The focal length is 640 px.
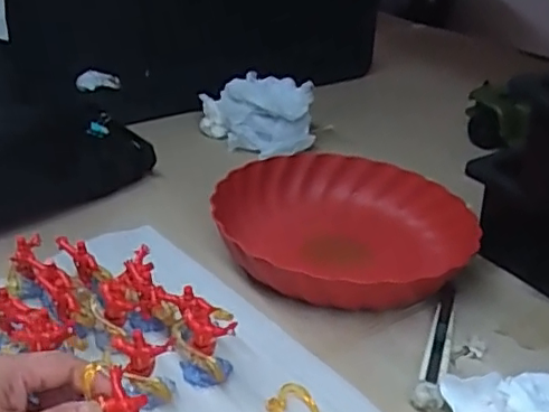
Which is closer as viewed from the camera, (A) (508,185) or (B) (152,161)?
(A) (508,185)

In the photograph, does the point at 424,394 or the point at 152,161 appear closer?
the point at 424,394

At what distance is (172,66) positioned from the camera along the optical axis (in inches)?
34.99

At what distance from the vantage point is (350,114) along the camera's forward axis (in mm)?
1135

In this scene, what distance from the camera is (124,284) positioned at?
19.59 inches

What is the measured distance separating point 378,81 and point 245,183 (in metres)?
0.545

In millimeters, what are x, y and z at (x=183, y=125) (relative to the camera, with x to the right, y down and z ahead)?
(-124, -110, 875)

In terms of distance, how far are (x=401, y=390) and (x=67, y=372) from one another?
22.4 cm

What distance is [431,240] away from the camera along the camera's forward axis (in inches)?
25.79

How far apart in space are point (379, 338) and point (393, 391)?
58 millimetres

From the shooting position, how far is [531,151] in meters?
0.534

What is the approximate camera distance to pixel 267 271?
0.510 meters

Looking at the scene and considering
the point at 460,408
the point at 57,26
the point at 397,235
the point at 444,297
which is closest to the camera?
the point at 460,408

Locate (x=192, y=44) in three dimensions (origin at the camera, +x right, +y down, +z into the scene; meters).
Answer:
(-0.104, -0.206, 0.813)

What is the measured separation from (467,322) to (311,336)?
13.2 centimetres

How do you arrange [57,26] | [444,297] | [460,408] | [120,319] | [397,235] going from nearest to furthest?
[460,408] < [120,319] < [444,297] < [397,235] < [57,26]

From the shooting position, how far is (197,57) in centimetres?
86.8

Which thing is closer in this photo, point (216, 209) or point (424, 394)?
point (424, 394)

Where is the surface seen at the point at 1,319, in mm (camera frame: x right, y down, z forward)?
(-200, 83, 469)

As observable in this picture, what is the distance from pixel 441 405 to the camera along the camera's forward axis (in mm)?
436

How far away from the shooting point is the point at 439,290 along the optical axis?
1.794ft

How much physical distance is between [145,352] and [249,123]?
41.0 cm

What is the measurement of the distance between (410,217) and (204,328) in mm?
305
